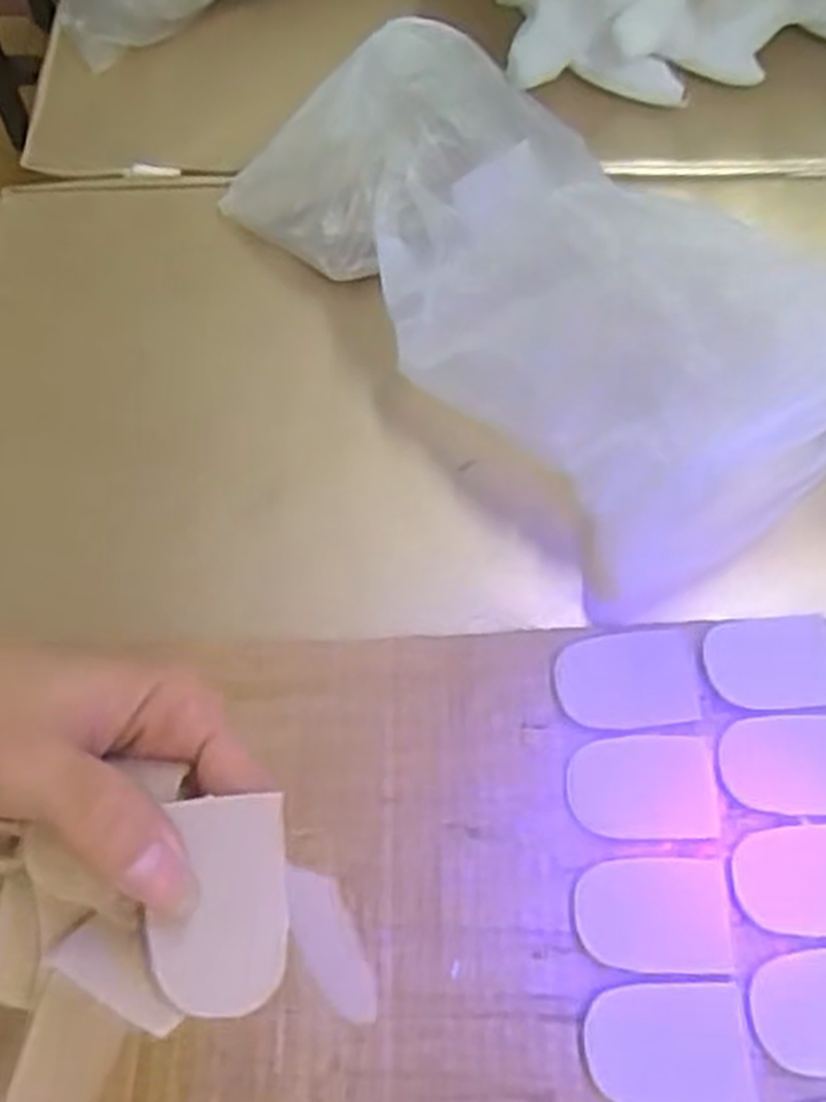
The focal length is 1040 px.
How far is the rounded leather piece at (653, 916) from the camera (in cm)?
32.3
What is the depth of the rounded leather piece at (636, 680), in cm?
35.9
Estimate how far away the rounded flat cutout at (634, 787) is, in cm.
34.2
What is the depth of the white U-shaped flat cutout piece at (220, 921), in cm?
24.2
